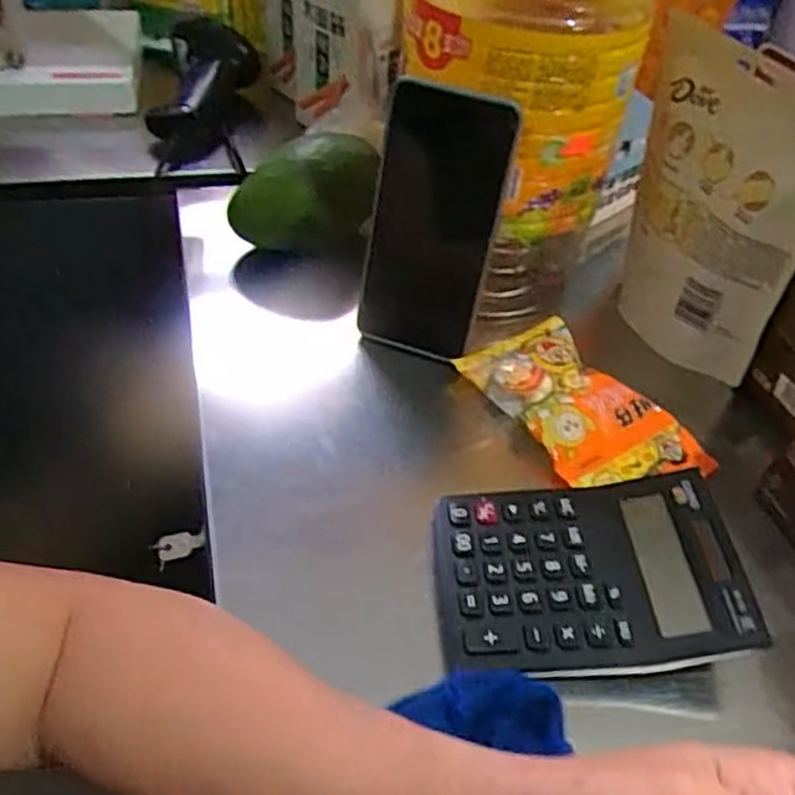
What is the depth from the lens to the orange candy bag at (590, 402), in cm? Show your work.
Opposite edges: (452, 361), (716, 469)
True span parallel to the image plane ~ 17.2 cm
Apparent span = sqrt((716 - 452)**2 + (469 - 361)**2) = 285 px
Focal length ~ 770 px
Depth = focal length * true span / apparent span = 770 * 17.2 / 285 = 46.5 cm
